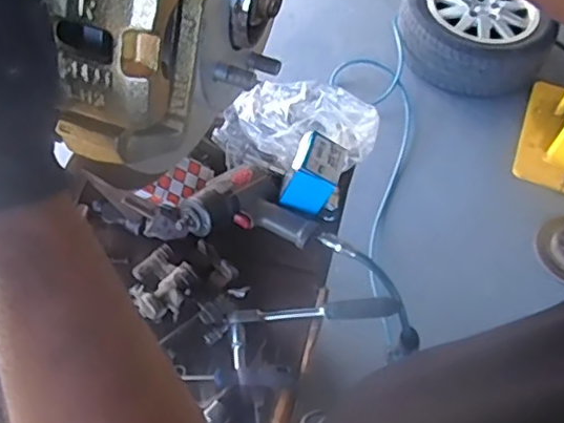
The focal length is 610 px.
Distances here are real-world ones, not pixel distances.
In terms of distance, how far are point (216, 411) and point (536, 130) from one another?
1836 millimetres

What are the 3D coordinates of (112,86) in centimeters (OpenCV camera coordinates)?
(-8.0, -5.9, 28.5)

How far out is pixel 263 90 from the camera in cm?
102.6

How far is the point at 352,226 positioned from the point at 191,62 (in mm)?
1652

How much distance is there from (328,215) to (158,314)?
12.91 inches

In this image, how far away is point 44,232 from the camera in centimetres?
25.2

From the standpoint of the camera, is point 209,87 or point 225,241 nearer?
point 209,87

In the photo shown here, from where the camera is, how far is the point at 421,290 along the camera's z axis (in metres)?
1.956

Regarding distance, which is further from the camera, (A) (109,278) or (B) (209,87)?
(B) (209,87)

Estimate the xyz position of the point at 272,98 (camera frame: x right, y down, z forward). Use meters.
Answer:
(-0.018, -0.187, 1.014)

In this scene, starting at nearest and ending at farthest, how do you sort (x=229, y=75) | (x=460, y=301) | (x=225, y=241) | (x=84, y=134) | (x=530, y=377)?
(x=530, y=377) < (x=84, y=134) < (x=229, y=75) < (x=225, y=241) < (x=460, y=301)

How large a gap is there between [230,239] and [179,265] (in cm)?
8.7

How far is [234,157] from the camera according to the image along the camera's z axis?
1028mm

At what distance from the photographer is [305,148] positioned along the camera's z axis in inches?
34.31

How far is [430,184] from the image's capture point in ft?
6.901

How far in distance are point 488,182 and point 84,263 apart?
2.011 m

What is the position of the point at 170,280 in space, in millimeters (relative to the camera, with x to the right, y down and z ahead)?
(-163, 101, 866)

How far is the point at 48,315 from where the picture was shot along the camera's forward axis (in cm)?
24.6

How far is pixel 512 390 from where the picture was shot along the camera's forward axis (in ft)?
0.947

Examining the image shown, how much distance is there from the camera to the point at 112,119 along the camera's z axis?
30.1 centimetres

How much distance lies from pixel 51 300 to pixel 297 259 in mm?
688

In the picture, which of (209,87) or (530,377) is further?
(209,87)

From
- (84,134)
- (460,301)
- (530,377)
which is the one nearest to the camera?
(530,377)
